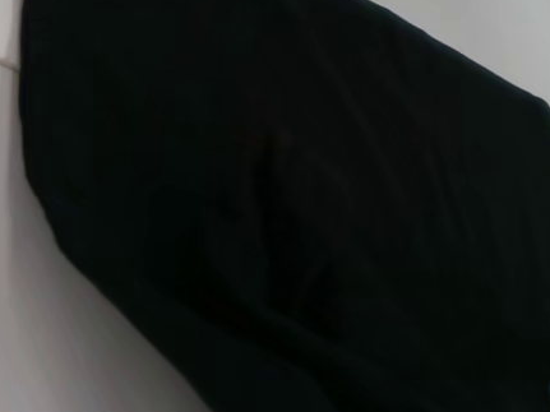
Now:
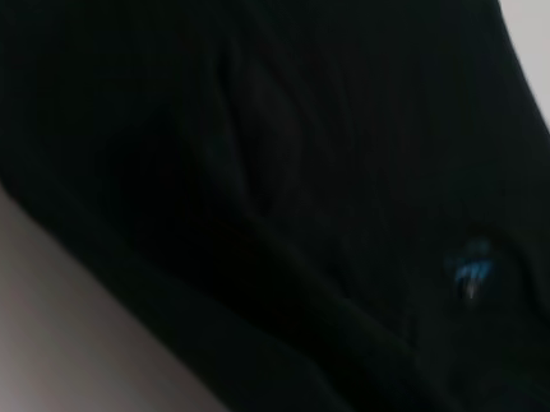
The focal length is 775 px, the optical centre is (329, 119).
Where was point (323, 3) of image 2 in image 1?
[452, 210]
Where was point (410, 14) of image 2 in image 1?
[543, 219]
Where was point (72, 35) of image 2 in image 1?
[203, 257]
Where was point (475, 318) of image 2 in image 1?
out of view
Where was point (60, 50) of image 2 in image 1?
[190, 274]
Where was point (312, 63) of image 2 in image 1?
[442, 277]
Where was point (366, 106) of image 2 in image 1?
[503, 326]
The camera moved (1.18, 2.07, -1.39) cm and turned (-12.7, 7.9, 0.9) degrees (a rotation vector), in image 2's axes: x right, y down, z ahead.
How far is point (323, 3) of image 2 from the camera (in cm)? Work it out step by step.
In image 1: (452, 210)
Lens distortion: small
With the camera's turn undone = (452, 210) rotated by (12.7, -7.9, -0.9) degrees = (344, 36)
Parallax in y = 36 - 3 = 33 px
Pixels from centre = 36 - 119 = -83 px
Depth = (focal length * move down - pixels from centre * move ahead) / parallax = (775 * 2.07 - (-83) * (-1.39)) / 33 = (1604.25 - 115.37) / 33 = 1488.88 / 33 = 45.1 cm
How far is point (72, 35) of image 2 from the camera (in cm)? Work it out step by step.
In image 1: (203, 257)
Lens distortion: small
With the camera's turn undone = (203, 257) rotated by (12.7, -7.9, -0.9) degrees = (93, 88)
Parallax in y = 88 - 35 = 53 px
Pixels from centre = 88 - 119 = -31 px
Depth = (focal length * move down - pixels from centre * move ahead) / parallax = (775 * 2.07 - (-31) * (-1.39)) / 53 = (1604.25 - 43.09) / 53 = 1561.16 / 53 = 29.5 cm
